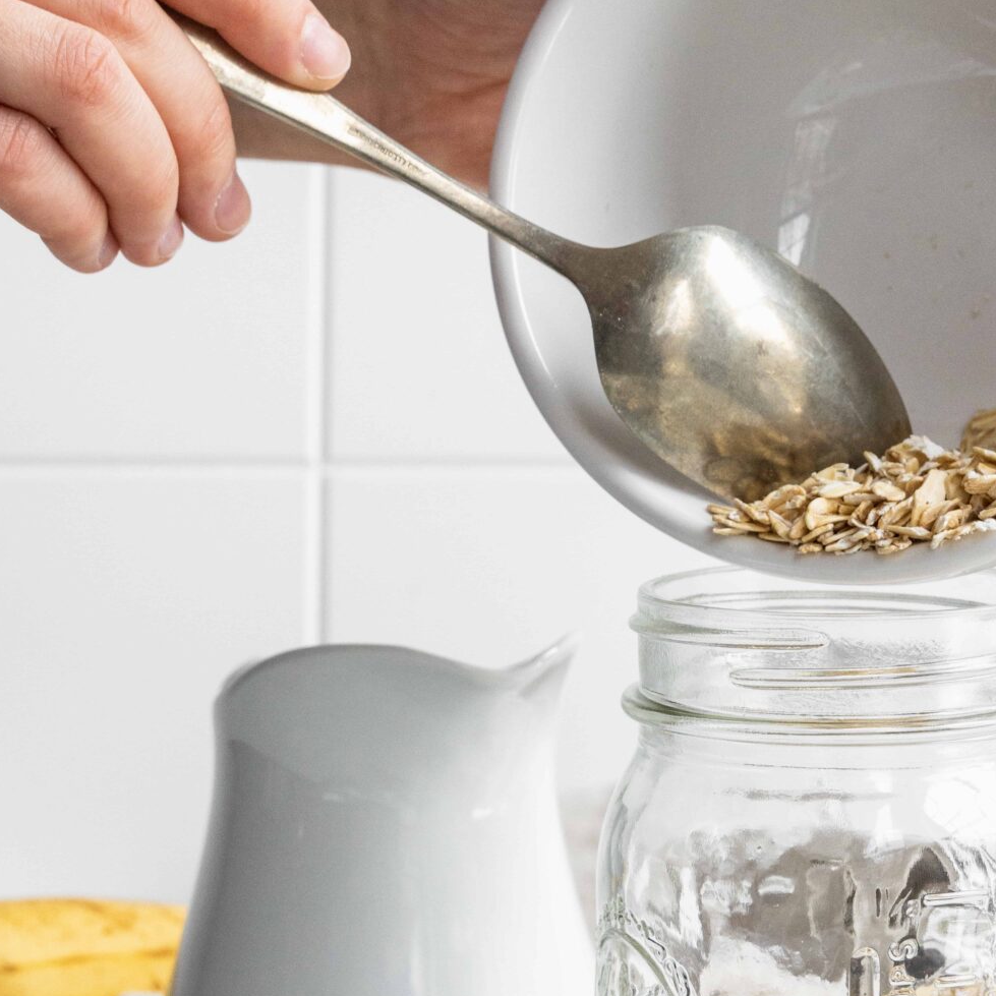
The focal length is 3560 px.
300 mm — is the white ceramic pitcher at (382, 944) closer than that to the camera?

nope

400 mm — is the point at (630, 177) closer than that to the camera?

nope

290 mm — is the glass mason jar at (847, 991) closer than that to the camera?

nope

1200 mm — is the metal spoon at (664, 317) closer than that to the camera?

yep

400 mm — is the point at (718, 22) closer than that to the camera?

nope

1200 mm — is the point at (992, 348) closer than that to the camera?

yep

Estimate how far from the lens the point at (704, 272) is. In mm, please. A rough figure will do. Reply in plain English.

About 567 mm from the camera.

